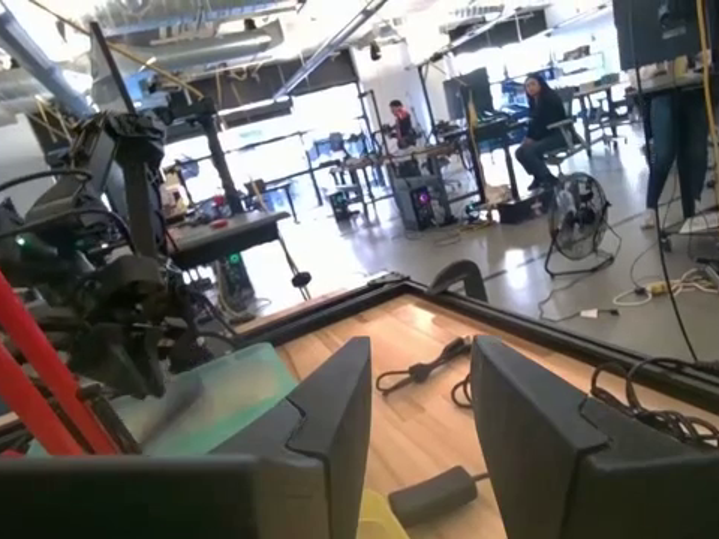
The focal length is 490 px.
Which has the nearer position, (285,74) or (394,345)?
(394,345)

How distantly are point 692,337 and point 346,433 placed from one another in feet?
7.718

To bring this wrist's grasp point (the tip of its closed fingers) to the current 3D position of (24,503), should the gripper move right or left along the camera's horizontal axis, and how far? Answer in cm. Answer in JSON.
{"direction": "left", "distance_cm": 3.9}

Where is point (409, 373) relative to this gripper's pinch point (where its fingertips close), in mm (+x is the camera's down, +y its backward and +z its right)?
(97, -428, 42)

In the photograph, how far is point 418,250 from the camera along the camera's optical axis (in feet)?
14.785

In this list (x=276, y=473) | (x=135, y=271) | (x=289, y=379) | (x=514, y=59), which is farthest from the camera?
(x=514, y=59)

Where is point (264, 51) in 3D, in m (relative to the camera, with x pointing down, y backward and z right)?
(-2.203, -4.944, -0.955)

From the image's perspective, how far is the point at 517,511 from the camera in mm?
79

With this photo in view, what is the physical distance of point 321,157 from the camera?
5379 mm

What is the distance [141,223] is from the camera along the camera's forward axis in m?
0.658

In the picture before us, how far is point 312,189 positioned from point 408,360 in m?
4.946

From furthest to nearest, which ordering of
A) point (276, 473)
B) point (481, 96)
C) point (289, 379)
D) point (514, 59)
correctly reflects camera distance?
point (514, 59)
point (481, 96)
point (289, 379)
point (276, 473)

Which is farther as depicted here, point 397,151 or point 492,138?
point 397,151

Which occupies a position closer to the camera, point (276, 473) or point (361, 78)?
point (276, 473)

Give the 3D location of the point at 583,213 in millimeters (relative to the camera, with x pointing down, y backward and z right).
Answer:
(-354, -3005, 1418)

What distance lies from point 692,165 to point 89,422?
318.6cm

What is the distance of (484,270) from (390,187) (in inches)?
87.02

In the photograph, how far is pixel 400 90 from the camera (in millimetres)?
5272

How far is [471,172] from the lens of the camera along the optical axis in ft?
16.584

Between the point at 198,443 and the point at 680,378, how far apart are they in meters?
0.470

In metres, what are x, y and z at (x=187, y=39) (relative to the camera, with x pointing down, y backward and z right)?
(-2.188, -4.671, -1.625)

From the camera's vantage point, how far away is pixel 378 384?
21.44 inches

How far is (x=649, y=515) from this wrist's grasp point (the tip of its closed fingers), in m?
0.063

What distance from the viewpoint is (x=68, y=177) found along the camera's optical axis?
1.881 feet

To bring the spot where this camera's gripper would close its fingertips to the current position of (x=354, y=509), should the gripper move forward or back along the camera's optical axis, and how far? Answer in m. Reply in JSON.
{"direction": "back", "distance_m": 0.030}

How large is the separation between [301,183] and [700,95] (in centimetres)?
382.8

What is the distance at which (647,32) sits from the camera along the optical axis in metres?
2.314
